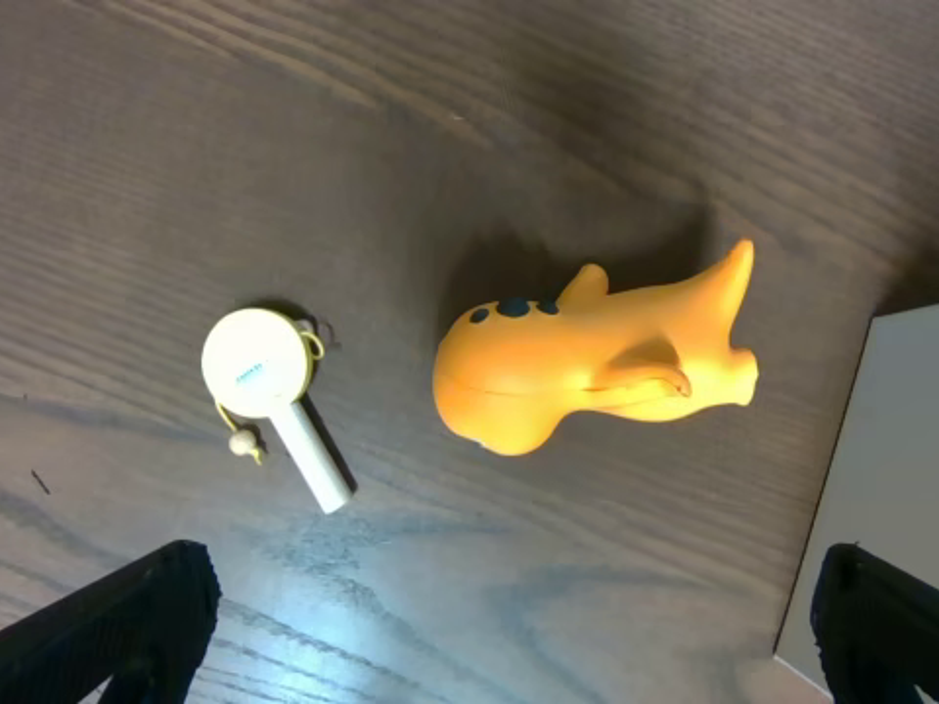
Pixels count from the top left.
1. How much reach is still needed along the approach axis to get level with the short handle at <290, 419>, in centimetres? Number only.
17.8
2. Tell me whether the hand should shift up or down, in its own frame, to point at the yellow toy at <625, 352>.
down
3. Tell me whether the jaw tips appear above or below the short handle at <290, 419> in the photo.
below
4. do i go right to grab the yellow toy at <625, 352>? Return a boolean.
true
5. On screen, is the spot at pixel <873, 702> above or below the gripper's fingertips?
below
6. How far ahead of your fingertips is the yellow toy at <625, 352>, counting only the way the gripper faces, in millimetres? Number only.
161
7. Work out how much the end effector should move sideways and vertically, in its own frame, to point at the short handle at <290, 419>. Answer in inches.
3.9 left / 3.3 down
